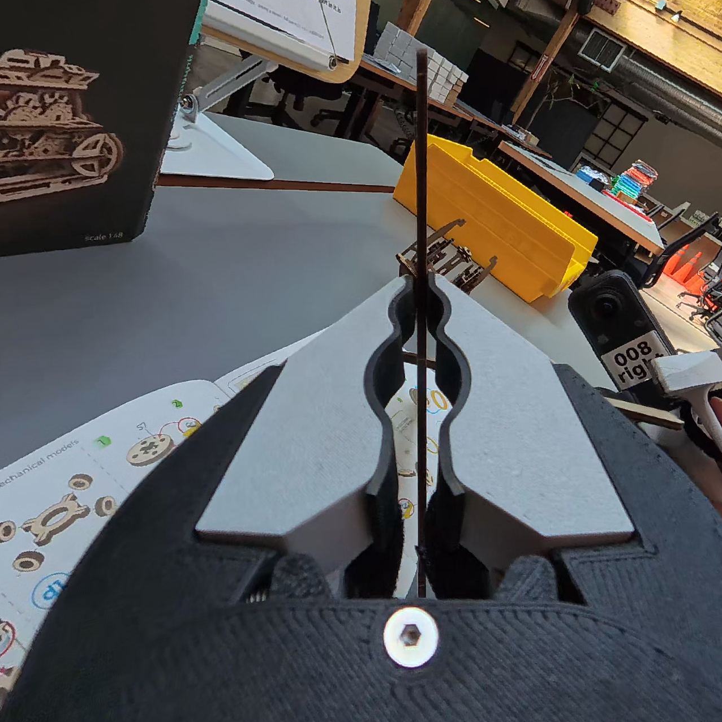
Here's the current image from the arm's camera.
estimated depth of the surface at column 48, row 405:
8.5 inches
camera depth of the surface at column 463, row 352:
3.8 inches
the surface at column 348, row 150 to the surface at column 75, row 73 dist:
23.7 inches
